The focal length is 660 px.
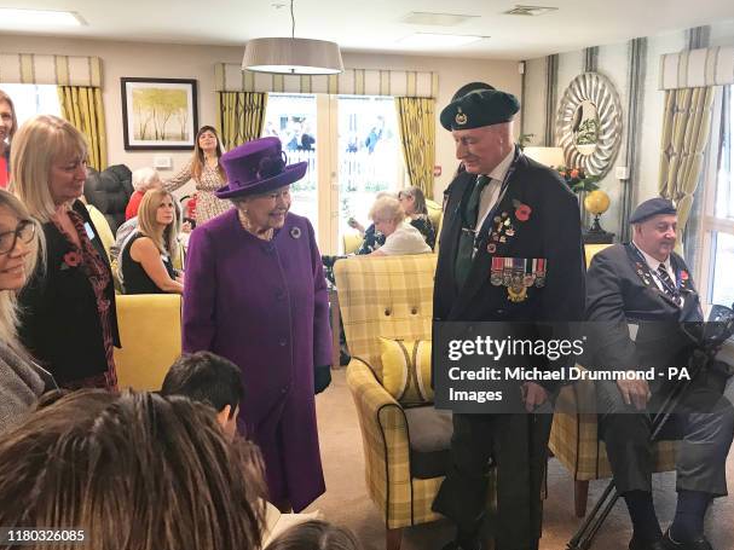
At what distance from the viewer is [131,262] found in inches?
127

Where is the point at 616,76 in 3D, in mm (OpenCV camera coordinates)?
(2164, -1723, 5752)

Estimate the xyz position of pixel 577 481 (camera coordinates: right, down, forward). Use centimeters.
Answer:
(81, 80, 255)

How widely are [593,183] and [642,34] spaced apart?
4.18ft

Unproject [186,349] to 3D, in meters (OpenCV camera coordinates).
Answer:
(-0.52, 0.22, 1.92)

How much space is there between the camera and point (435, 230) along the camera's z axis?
5.84 meters

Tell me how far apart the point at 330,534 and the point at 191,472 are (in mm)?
244

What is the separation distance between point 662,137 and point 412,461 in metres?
3.95

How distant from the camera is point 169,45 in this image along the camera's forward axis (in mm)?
6236

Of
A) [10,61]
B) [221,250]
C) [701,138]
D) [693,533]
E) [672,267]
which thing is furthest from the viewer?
[10,61]

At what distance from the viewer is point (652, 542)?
2276 millimetres

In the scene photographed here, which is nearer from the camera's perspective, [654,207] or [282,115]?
[654,207]

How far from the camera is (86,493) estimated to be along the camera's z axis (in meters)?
0.37

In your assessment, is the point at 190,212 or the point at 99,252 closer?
the point at 99,252

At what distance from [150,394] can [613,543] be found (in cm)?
243

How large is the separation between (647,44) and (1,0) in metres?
4.76

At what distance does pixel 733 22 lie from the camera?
4552 mm

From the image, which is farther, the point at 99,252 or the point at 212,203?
the point at 212,203

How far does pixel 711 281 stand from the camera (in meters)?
4.98

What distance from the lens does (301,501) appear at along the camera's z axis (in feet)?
6.82

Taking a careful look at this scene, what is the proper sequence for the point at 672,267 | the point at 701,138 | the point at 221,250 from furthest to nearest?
the point at 701,138, the point at 672,267, the point at 221,250

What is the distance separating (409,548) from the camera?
2406mm

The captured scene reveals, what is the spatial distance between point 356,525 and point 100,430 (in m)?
2.36
